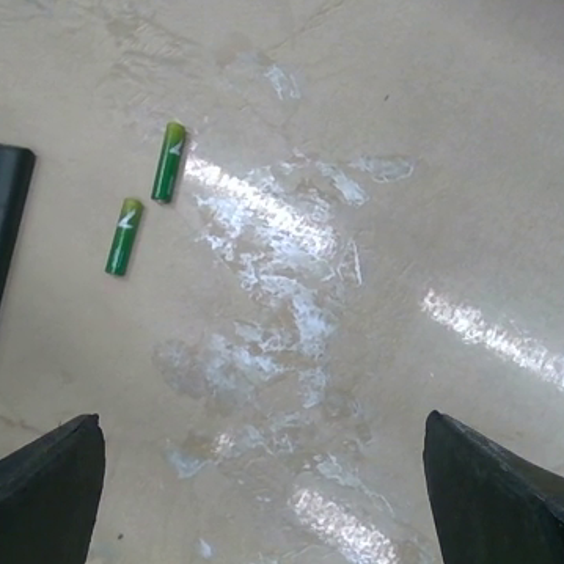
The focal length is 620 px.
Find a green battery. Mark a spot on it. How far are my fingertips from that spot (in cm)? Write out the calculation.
Where the fingertips would meet: at (261, 428), depth ≈ 14.9 cm
Green battery: at (172, 148), depth ≈ 33.8 cm
Forward = object depth − fingertip depth = 33.8 − 14.9 = 18.9 cm
Right of the fingertips ≈ -5.1 cm
Down from the fingertips ≈ -13.0 cm
Distance = √(forward² + right² + down²) = √(18.9² + (-5.1)² + (-13.0)²) = 23.5 cm
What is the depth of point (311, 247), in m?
0.322
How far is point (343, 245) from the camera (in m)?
0.318
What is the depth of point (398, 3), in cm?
31.7
